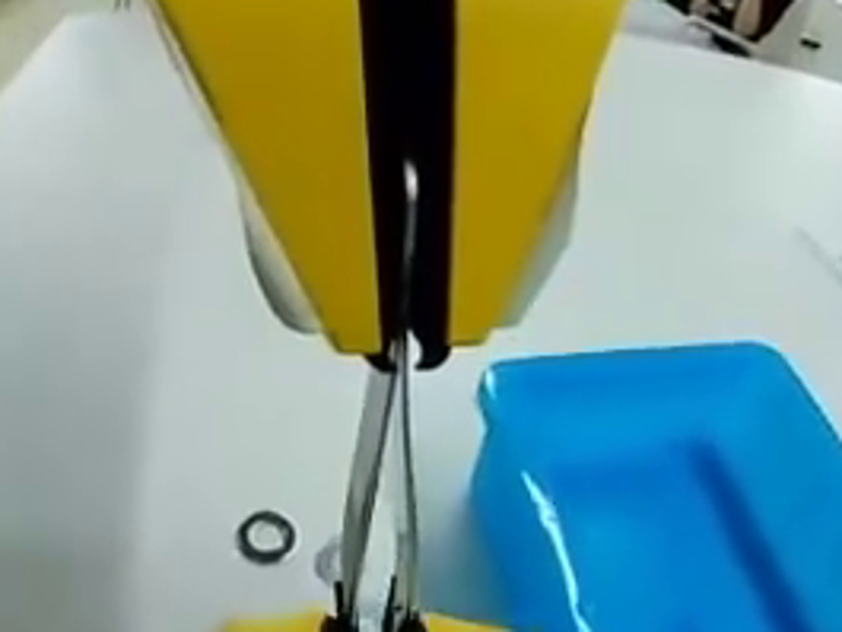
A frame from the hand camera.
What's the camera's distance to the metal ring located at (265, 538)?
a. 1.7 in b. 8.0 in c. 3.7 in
b.
